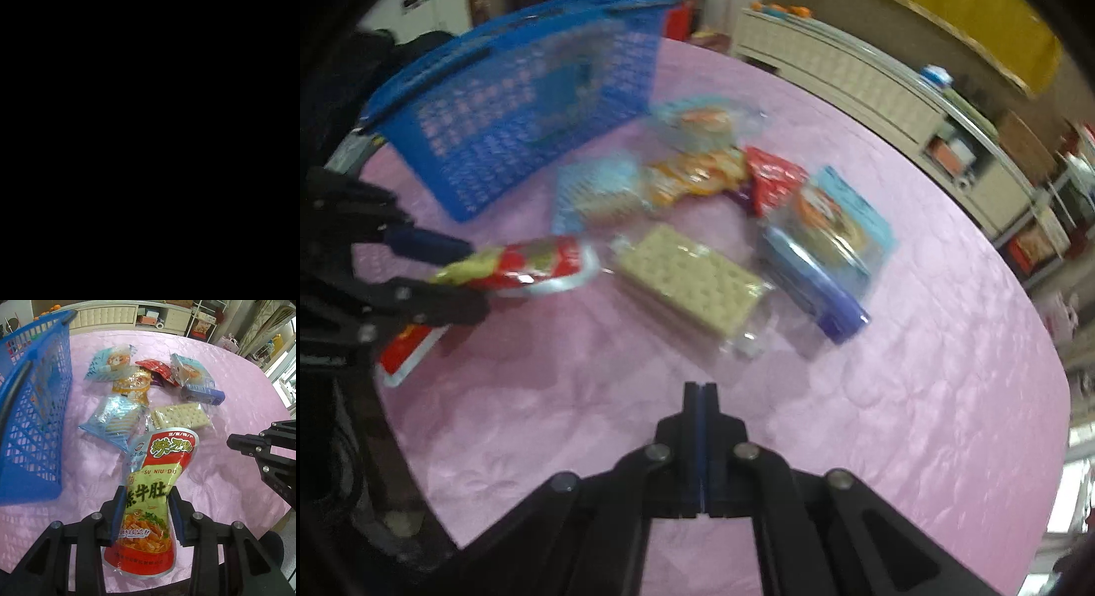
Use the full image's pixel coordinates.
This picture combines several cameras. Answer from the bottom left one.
Please report the distance between the lens and the gold packet @ <133, 384>. Roughly is fine. 20 centimeters
The spot at <75, 514> is how far from the camera? Roughly is fine. 12 centimeters
Of the cracker pack @ <180, 416> and the red packet @ <157, 368>, which has the smaller depth? the cracker pack
How far does the light blue packet @ <112, 420> lie from the point of view of this shot? Roughly is fine. 18 centimeters
Tell me the distance from the camera to the blue box @ <201, 396>. Roughly is fine. 20 centimeters
